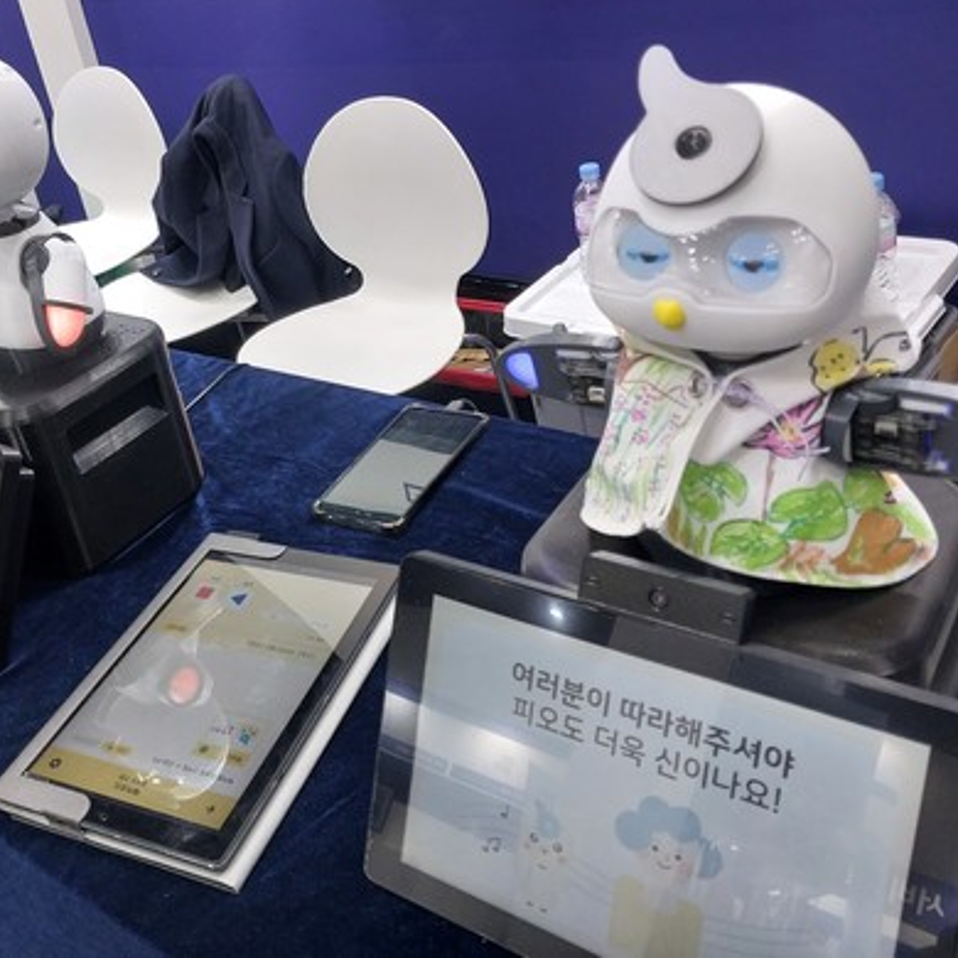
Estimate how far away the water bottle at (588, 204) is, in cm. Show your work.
Edges: (596, 161), (580, 247)
Real size ~ 14.9 cm
Size in pixels = sqrt((596 - 580)**2 + (247 - 161)**2) = 87 px
Focal length ~ 1110 px
Distance = focal length * real size / size in pixels = 1110 * 14.9 / 87 = 190.1 cm
